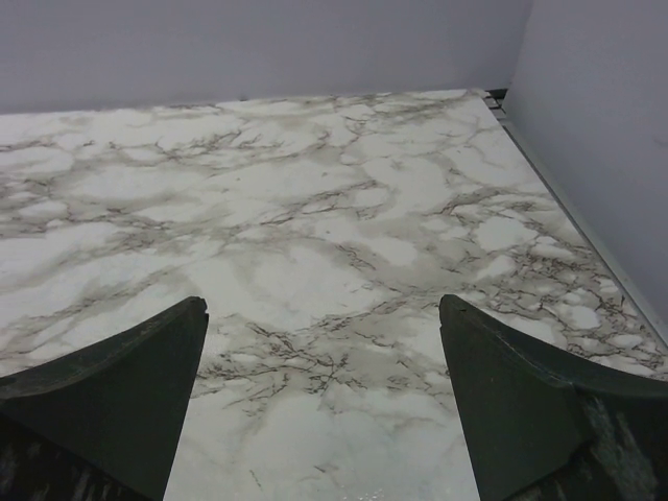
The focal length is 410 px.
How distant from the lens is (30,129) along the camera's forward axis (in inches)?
19.09

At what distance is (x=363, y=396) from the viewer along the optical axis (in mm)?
270

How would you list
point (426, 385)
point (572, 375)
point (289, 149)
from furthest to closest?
point (289, 149) > point (426, 385) > point (572, 375)

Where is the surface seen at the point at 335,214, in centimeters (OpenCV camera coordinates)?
(-0.1, -3.6, 38.8)

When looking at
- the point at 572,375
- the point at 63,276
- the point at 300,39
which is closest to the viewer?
the point at 572,375

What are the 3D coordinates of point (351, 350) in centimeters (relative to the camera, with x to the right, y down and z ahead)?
(1.0, 6.9, 29.2)

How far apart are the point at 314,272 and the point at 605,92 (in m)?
0.334

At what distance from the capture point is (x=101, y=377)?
0.273 ft

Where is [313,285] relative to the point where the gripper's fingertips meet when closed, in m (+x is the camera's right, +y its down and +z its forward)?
(-0.013, 0.007, 0.182)

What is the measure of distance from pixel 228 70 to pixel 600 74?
415mm

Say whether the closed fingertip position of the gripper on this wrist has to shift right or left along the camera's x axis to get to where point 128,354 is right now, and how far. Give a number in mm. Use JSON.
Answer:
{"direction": "left", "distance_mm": 42}

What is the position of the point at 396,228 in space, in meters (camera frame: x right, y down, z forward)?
(0.054, -0.023, 0.376)

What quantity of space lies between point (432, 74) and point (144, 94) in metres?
0.377

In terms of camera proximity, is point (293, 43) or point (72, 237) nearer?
point (72, 237)

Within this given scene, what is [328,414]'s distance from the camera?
0.262 m

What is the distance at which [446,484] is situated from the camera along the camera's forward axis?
0.771ft

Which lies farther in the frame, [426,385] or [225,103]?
[225,103]

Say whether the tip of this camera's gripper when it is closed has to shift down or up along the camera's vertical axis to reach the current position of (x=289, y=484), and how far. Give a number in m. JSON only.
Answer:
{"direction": "down", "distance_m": 0.114}

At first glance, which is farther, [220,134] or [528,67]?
[528,67]

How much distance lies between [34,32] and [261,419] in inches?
19.39

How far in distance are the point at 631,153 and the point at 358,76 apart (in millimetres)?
325

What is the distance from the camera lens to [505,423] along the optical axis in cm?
9.2

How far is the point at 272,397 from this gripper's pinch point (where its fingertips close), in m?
0.147

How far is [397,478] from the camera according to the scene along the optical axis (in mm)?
237

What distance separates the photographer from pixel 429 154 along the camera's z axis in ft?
1.489

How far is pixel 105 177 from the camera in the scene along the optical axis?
422 mm

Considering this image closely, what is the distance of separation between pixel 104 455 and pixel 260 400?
0.191 m
